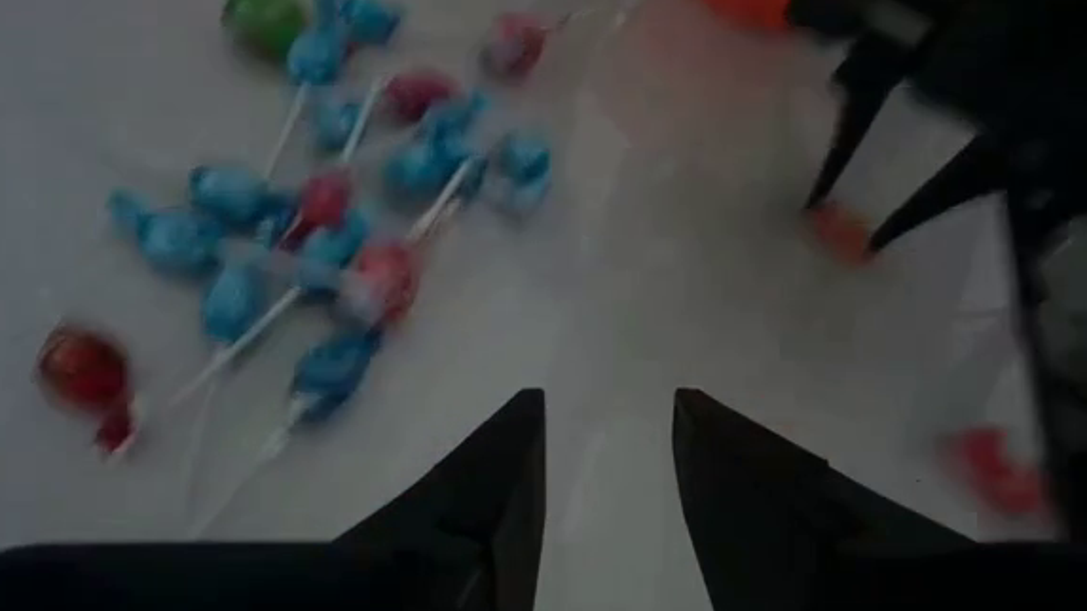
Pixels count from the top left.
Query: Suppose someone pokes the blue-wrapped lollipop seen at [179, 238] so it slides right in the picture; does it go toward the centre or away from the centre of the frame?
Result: Toward the centre
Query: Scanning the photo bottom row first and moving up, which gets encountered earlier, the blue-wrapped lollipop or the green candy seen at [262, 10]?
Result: The blue-wrapped lollipop
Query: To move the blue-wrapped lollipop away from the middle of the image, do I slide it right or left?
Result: Left
